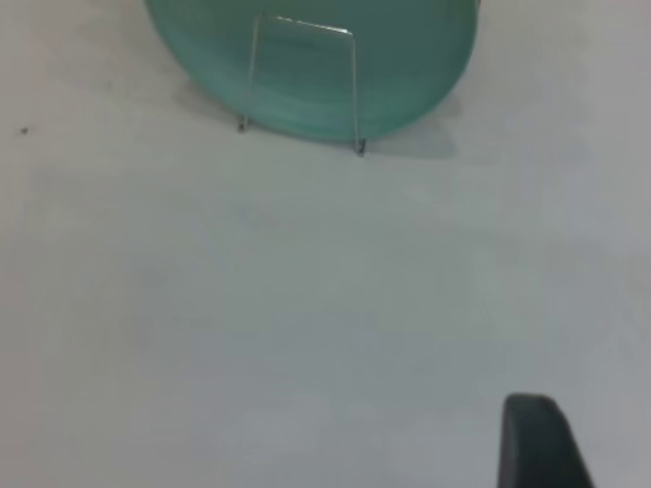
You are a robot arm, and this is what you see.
A string stretched from pixel (519, 306) to pixel (553, 477) would measure 40.1 cm.
The direct distance between pixel (534, 31) and pixel (583, 398) works out to 30.8 cm.
The distance between the camera and pixel (519, 306) comes out to 48.6 cm.
